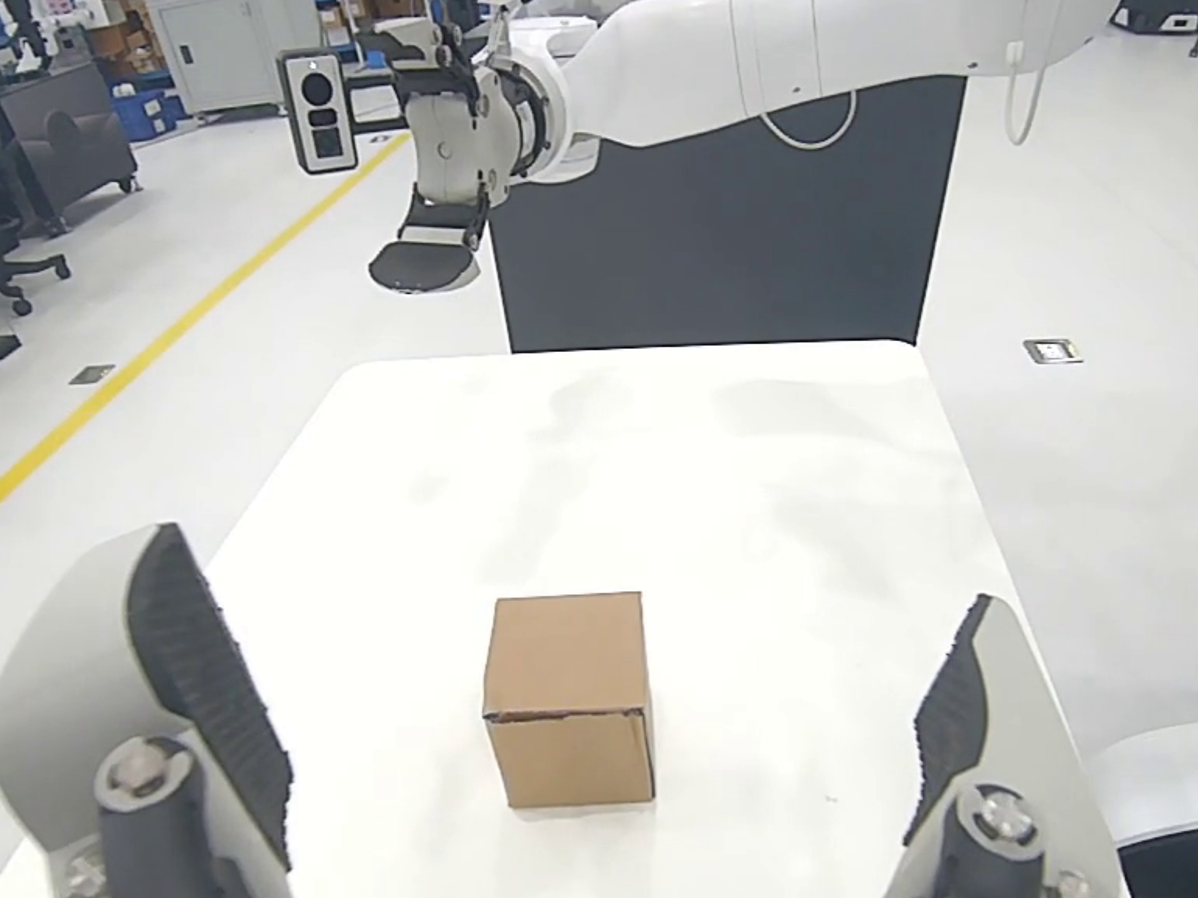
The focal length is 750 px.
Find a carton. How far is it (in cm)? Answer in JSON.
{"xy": [567, 702], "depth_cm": 35.6}
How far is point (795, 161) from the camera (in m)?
1.13
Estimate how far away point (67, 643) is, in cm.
8.4
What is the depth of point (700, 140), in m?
1.13
